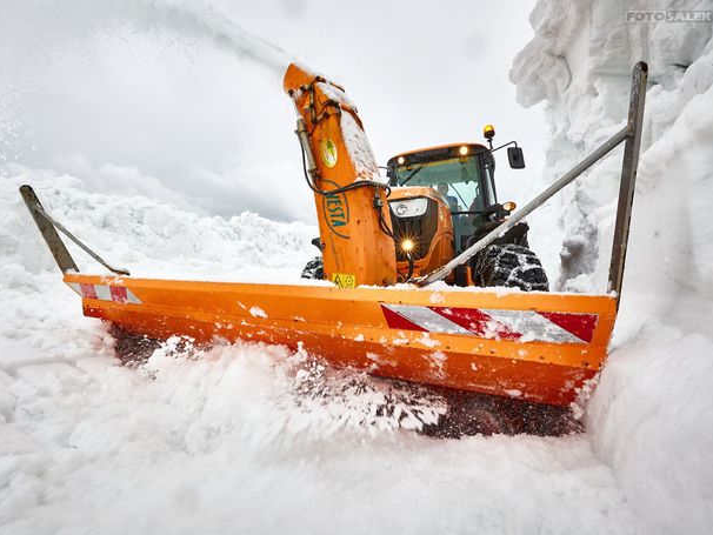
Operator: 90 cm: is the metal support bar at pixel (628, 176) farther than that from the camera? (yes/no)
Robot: Yes.
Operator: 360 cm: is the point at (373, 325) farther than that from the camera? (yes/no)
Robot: No.
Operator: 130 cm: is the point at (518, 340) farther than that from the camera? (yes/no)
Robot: Yes.
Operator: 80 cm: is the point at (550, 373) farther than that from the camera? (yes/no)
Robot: Yes.
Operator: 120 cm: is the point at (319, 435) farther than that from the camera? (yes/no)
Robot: Yes.
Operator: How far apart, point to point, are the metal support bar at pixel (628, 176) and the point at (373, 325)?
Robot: They're about 117.9 cm apart.
